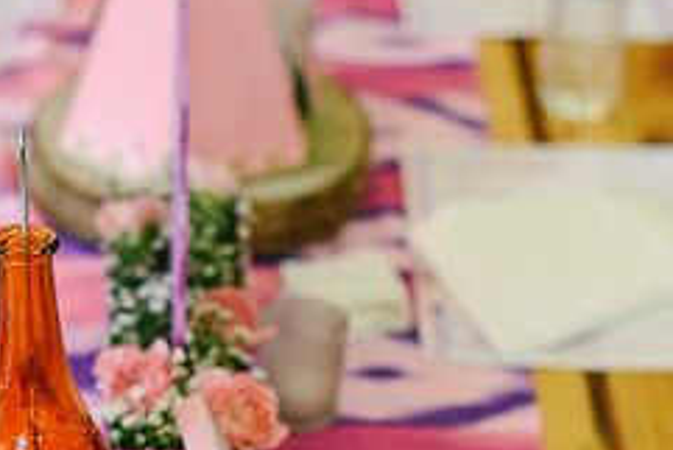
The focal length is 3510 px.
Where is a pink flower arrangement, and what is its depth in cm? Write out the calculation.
Position in the image: (205, 342)
Opposite edges: (163, 202), (180, 445)
Apparent size = √((180 - 163)² + (445 - 202)²) = 244 px
Physical size ≈ 12.8 cm
Distance = focal length · physical size / apparent size = 3510 · 12.8 / 244 = 184.1 cm
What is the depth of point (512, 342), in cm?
202.7
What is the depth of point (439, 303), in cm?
207.7
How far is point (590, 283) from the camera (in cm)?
207.8
